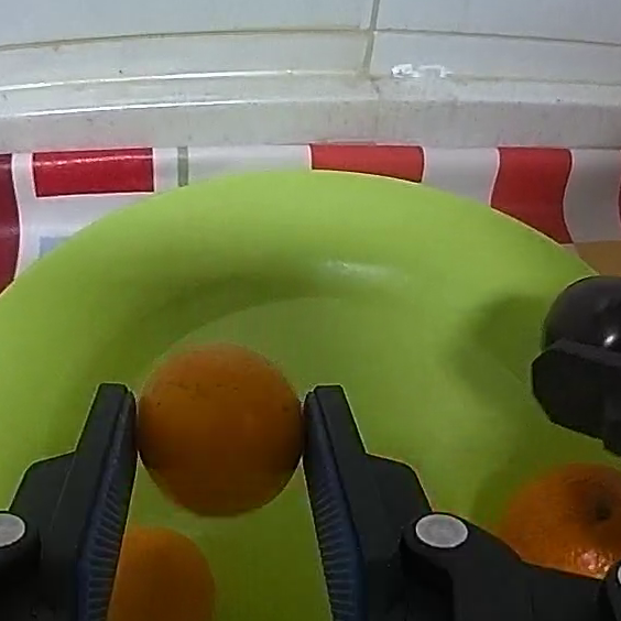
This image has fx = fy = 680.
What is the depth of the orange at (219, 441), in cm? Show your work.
Physical size ≈ 2.9 cm
Endpoints: (219, 344), (219, 515)
Size in the image = 515 - 344 = 171 px
Distance = focal length * physical size / size in the image = 680 * 2.9 / 171 = 11.5 cm
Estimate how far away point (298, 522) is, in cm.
15.7
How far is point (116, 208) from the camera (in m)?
0.230
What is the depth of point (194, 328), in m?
0.199
